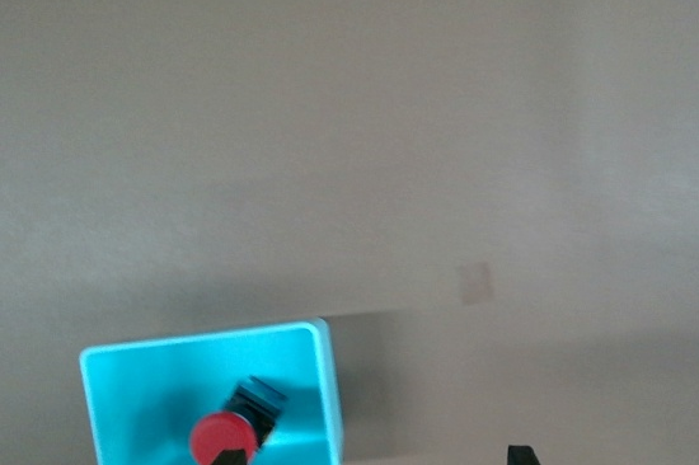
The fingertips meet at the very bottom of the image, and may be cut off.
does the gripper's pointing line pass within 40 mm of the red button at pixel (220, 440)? No
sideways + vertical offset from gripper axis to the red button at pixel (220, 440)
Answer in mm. The sideways and vertical offset from the gripper's axis to the red button at pixel (220, 440) is 101 mm left and 44 mm down.
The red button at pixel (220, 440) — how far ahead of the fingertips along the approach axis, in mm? The red button at pixel (220, 440) lies ahead of the gripper tips, along the gripper axis, by 119 mm.
